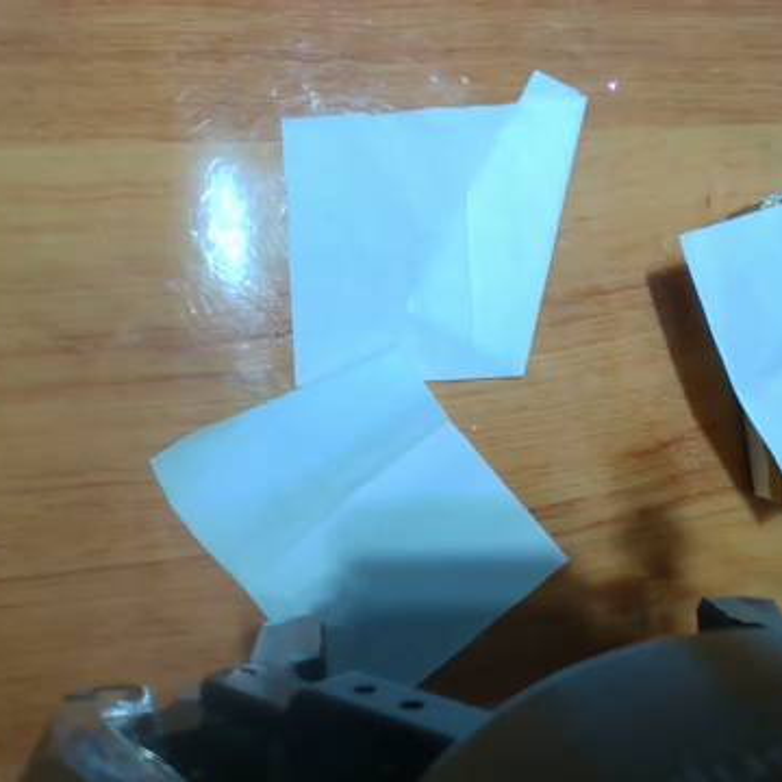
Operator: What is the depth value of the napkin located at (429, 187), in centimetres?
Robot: 42.3cm
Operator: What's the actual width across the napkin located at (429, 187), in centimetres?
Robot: 11.5cm
